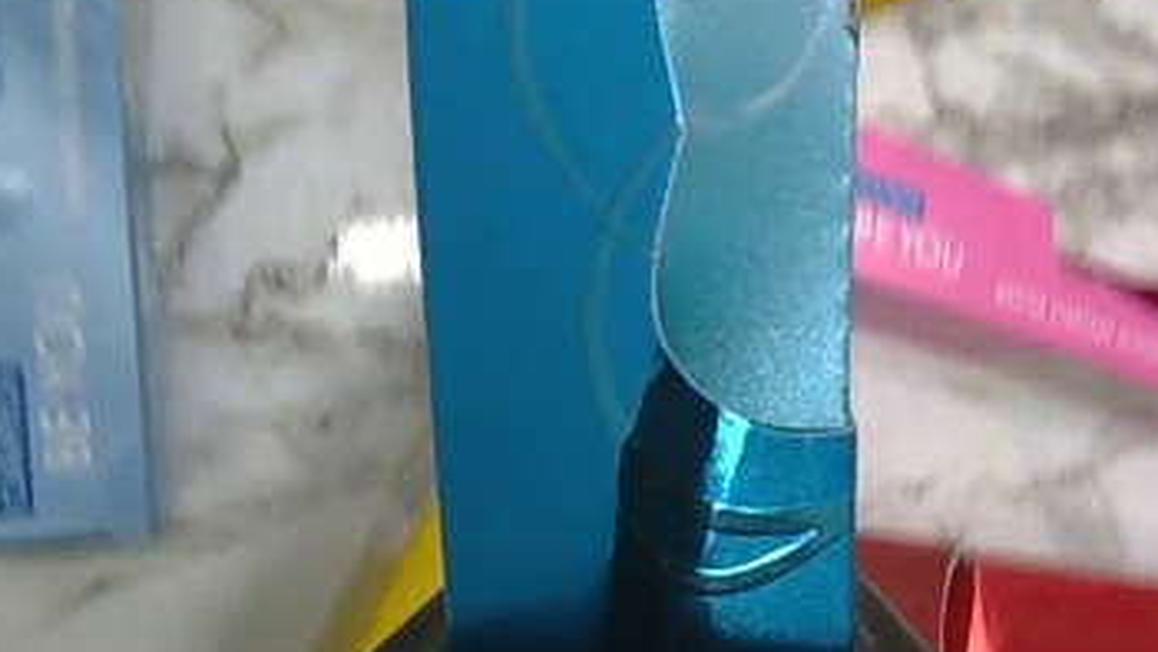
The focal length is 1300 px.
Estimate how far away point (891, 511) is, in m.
0.319
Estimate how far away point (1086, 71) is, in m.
0.349
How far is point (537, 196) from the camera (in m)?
0.098
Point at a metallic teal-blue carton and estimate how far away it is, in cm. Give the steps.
Position in the image: (623, 130)
Endpoints: (431, 360), (848, 360)
Size in pixels = 848 - 431 = 417 px
Physical size: about 3.3 cm
Depth = focal length * physical size / size in pixels = 1300 * 3.3 / 417 = 10.3 cm
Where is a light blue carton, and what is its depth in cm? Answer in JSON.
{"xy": [21, 230], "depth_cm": 19.2}
